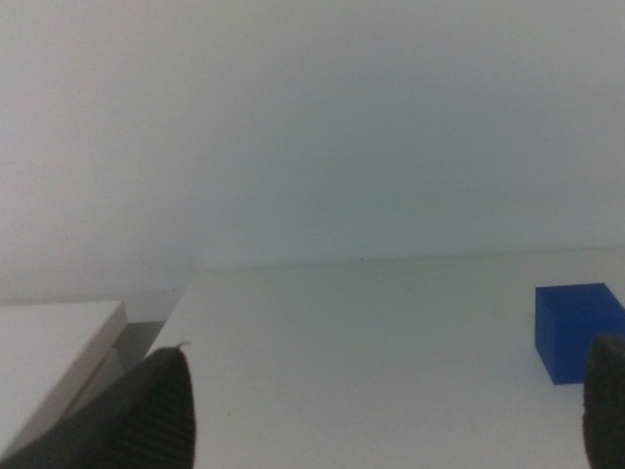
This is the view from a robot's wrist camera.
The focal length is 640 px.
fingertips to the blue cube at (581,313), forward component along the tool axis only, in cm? About 28.6 cm.
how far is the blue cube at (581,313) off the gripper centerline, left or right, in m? 0.143 m right.
